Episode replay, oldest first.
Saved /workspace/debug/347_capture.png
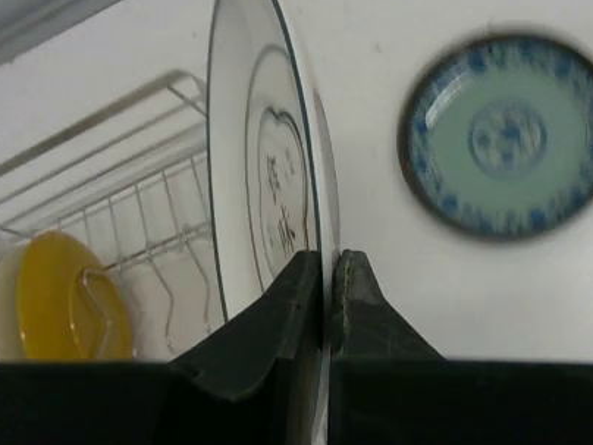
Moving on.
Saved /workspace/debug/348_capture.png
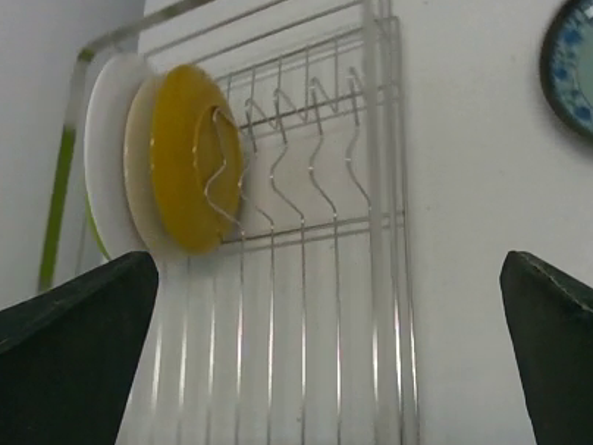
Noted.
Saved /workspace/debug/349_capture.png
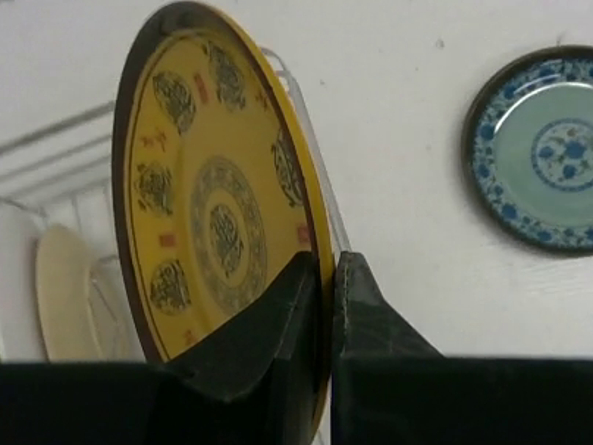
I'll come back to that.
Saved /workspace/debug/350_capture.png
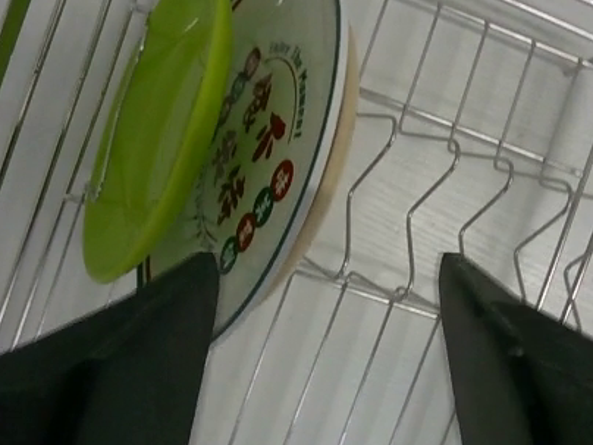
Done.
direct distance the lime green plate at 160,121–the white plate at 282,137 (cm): 5
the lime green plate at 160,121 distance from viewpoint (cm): 23
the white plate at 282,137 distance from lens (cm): 21
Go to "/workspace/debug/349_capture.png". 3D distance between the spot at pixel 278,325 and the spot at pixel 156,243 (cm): 15
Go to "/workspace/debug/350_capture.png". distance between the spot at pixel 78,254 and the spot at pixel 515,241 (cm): 26
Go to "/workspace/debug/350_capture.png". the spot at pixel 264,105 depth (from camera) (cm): 23
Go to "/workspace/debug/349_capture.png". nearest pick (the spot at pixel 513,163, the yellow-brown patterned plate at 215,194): yellow-brown patterned plate at 215,194
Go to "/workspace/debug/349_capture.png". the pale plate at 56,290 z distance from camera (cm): 37
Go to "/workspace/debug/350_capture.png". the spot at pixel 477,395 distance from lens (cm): 11
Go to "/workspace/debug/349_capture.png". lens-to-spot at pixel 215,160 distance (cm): 20
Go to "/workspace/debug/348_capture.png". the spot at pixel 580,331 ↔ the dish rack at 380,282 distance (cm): 33
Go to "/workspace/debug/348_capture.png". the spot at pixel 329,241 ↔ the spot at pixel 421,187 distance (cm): 9
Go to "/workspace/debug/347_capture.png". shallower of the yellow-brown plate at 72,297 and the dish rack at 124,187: yellow-brown plate
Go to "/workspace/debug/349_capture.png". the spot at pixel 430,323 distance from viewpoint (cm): 42
